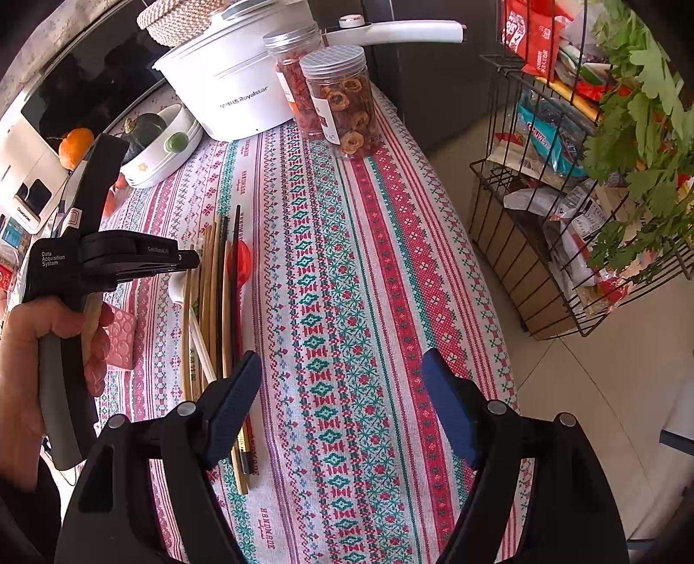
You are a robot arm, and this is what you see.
### Tell me how far into the scene pixel (536,377) sits, measured from the camera. (Unit: mm) Reply in plain English.
The camera's distance to pixel (536,377) comes out to 399 millimetres.

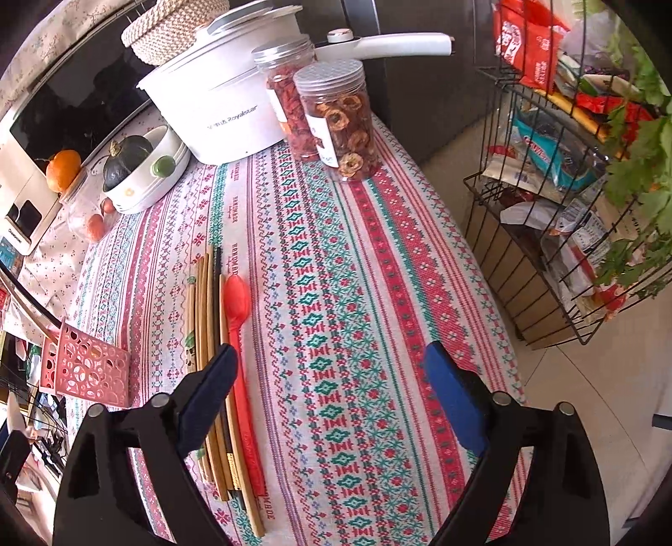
### Tell me how far into the scene pixel (360,488) sits, measured from the camera. (Unit: mm) Reply in plain English.
The camera's distance to pixel (360,488) comes out to 130 millimetres.

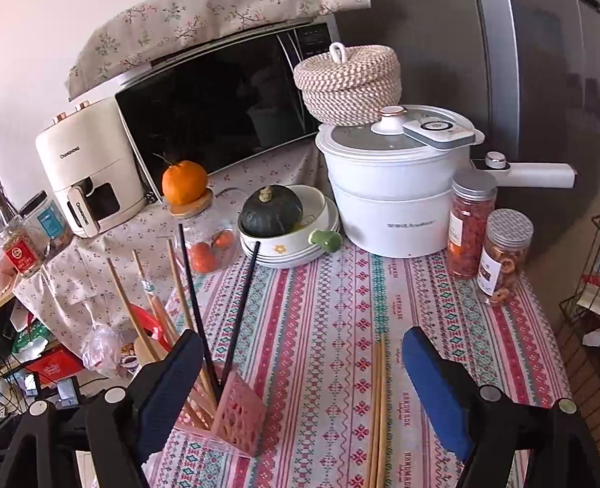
### Tell me how far into the scene pixel (130,35) sits, measured from the camera. (Unit: mm) Reply in plain English.
The camera's distance to pixel (130,35) comes out to 367 millimetres.

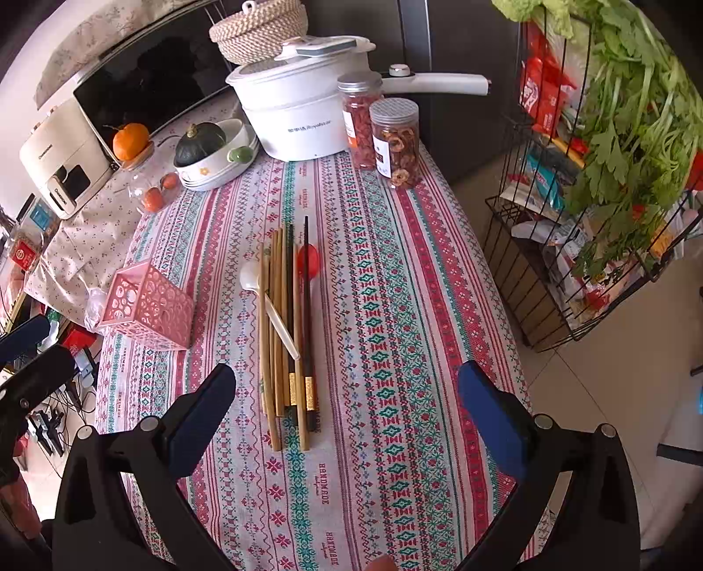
### Tell me how far into the scene pixel (464,258) sits, measured from the camera. (Unit: mm) Reply in plain English.
The camera's distance to pixel (464,258) comes out to 281 millimetres.

